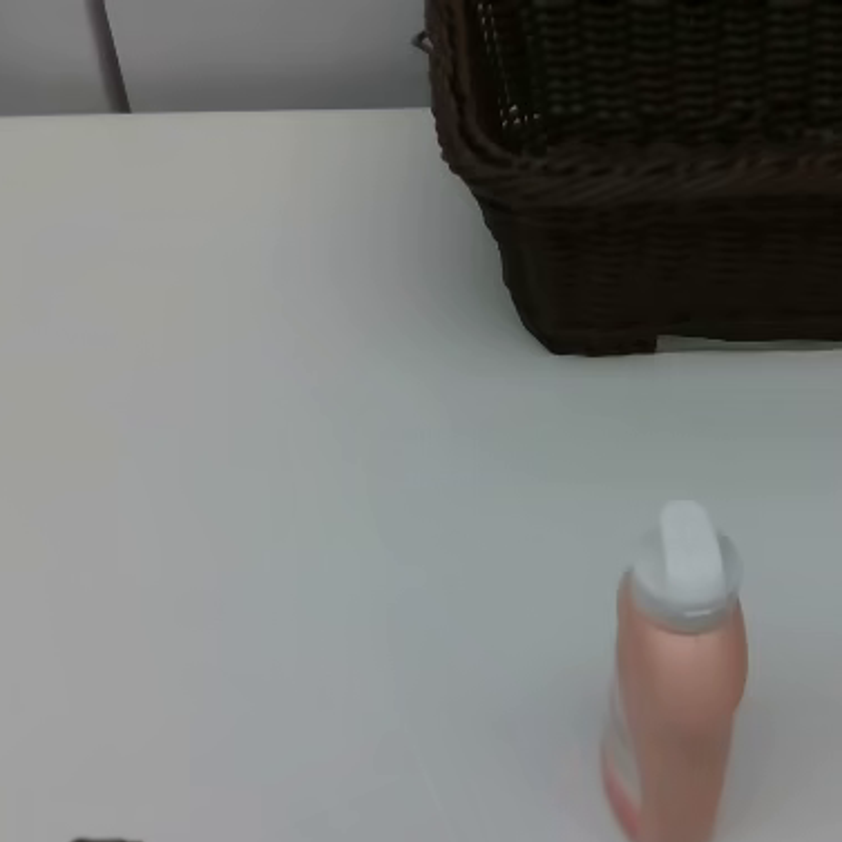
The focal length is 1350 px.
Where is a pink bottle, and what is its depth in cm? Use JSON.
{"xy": [677, 691], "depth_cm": 34.1}
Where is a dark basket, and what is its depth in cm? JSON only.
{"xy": [709, 168], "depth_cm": 45.0}
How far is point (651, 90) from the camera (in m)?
0.61
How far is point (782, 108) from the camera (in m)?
0.61
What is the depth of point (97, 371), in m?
0.53
